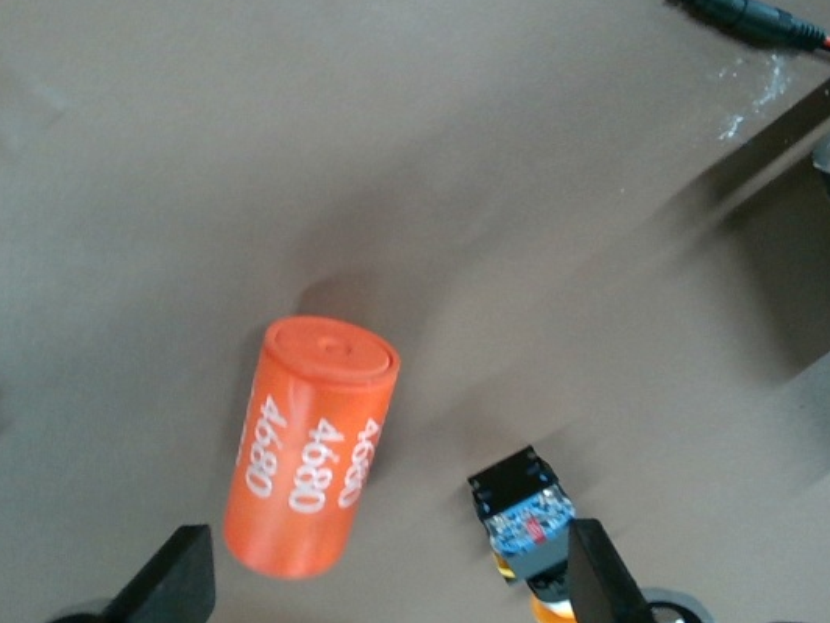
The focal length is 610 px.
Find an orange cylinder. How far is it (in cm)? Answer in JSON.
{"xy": [325, 378], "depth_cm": 18.7}
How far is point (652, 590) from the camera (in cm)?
31.4
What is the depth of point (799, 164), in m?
0.240
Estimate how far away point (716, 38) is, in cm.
21.3
